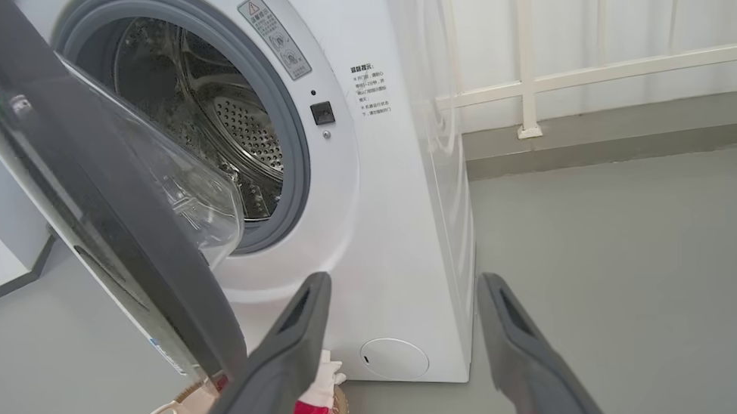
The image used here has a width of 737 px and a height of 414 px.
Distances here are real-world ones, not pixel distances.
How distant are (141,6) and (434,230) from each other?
0.354 metres

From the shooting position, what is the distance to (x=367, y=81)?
329mm

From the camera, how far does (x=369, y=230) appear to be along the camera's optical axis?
41.0 cm

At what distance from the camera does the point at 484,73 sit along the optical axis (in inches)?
41.43

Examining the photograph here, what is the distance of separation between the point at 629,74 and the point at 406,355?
93.6cm

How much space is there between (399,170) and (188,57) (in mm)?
528

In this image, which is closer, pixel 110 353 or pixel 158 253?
pixel 158 253

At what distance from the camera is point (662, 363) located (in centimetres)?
46.3

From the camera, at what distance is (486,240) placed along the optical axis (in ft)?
2.688

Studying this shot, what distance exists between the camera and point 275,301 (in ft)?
1.656

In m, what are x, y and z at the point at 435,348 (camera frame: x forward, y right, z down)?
(0.481, 0.088, 0.190)

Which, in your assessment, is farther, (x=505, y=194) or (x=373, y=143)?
(x=505, y=194)

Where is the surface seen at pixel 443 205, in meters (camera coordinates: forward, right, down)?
(0.407, 0.081, 0.000)

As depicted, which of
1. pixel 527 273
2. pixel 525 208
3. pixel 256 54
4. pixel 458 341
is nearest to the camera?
pixel 256 54

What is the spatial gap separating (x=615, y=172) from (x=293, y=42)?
91.3cm

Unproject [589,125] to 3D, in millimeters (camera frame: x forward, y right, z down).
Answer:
(1035, 630, -233)

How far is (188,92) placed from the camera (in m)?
0.717

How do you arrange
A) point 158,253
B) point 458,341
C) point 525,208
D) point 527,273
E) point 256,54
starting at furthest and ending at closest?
point 525,208
point 527,273
point 458,341
point 256,54
point 158,253

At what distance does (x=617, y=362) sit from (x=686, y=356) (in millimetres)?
90

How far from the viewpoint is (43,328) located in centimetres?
108.8

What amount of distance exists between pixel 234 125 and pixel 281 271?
14.96 inches

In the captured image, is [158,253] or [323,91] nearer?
[158,253]

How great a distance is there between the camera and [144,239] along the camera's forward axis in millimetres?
184
